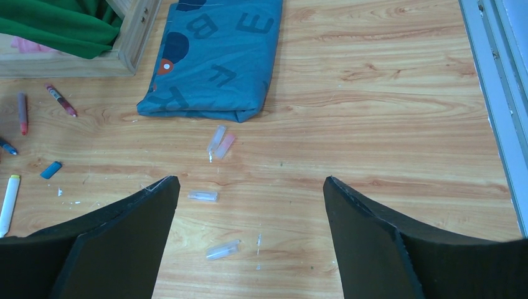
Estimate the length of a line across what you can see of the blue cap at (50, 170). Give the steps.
True size ≈ 3.5 cm
Endpoints: (43, 177), (60, 162)
Size in pixels = √((60 − 43)² + (177 − 162)²) = 23 px
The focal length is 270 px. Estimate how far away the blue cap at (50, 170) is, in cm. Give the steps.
Distance = focal length × true size ÷ size in pixels = 270 × 3.5 ÷ 23 = 41.1 cm
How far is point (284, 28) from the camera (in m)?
0.467
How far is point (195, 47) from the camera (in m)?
0.451
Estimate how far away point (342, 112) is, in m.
0.386
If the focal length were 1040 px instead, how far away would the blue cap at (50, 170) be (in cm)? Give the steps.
Distance = focal length × true size ÷ size in pixels = 1040 × 3.5 ÷ 23 = 158.3 cm
